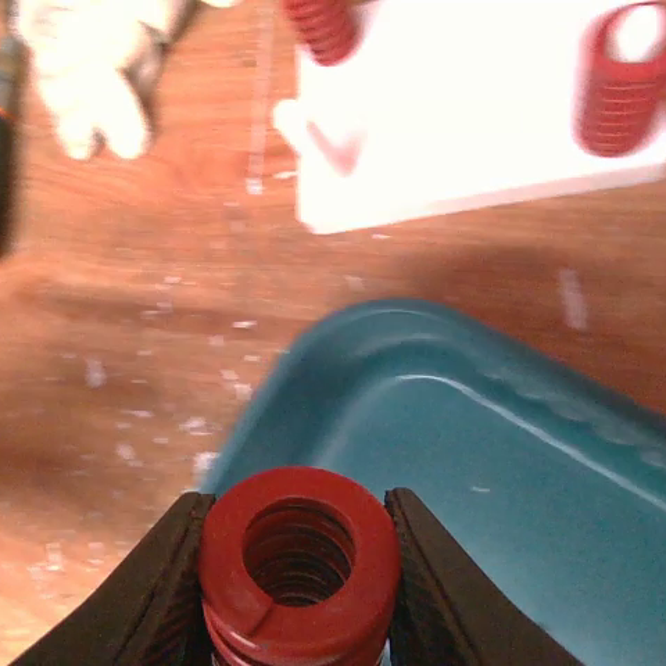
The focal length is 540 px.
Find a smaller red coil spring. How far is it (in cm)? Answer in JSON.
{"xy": [323, 24], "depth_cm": 25.4}
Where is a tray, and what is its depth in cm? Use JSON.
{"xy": [598, 512], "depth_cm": 20.2}
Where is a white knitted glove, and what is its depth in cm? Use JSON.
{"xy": [96, 49], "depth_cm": 32.9}
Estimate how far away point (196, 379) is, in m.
0.29
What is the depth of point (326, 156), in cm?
26.8
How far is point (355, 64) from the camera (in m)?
0.28
